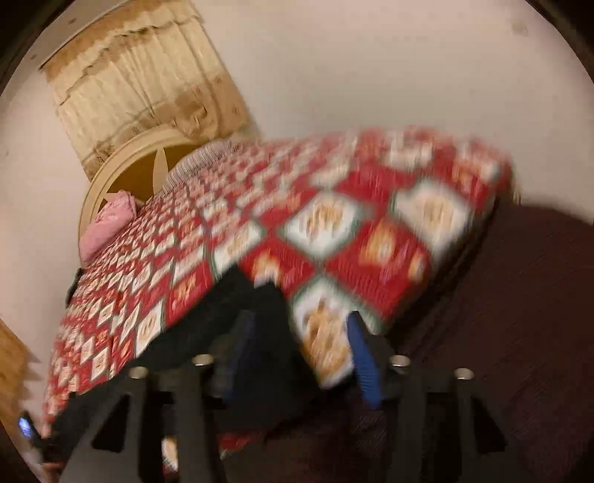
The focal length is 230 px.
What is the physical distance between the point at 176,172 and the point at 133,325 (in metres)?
1.28

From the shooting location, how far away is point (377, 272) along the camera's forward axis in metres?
0.18

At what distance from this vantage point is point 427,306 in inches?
7.45

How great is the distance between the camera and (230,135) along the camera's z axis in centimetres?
171.0

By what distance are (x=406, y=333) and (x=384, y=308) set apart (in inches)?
2.01

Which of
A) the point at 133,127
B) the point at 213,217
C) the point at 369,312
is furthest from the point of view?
the point at 133,127

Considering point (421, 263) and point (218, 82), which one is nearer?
point (421, 263)

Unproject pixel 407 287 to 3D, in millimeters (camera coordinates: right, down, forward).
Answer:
(84, 25, 164)

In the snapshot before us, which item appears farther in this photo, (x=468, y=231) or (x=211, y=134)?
(x=211, y=134)

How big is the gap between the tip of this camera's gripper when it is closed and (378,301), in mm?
67

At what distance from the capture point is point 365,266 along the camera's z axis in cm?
18.9

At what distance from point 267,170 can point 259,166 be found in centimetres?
11.8

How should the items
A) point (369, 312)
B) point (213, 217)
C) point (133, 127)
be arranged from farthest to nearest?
point (133, 127)
point (213, 217)
point (369, 312)

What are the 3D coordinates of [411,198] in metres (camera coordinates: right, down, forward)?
(0.117, -0.059, 0.214)

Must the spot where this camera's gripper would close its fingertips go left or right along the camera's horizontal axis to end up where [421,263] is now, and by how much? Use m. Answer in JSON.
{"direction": "right", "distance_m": 0.099}

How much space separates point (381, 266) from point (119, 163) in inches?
78.46

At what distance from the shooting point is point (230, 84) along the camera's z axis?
4.950 ft

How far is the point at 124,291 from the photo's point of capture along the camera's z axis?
1.591ft

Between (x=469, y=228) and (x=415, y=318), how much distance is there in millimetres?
107

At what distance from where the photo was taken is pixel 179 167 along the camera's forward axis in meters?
1.31

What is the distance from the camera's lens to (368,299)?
0.549 feet

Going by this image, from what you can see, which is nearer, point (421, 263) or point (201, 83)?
point (421, 263)

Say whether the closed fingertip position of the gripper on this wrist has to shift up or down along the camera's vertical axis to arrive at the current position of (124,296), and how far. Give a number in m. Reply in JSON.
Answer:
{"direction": "down", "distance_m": 0.072}

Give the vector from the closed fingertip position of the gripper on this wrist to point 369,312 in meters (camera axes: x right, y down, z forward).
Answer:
(0.050, 0.006, 0.031)

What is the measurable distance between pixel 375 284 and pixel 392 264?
0.02 meters

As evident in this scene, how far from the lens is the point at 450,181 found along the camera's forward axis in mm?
207

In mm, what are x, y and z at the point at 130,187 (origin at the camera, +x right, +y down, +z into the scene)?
(-1343, -540, 1393)
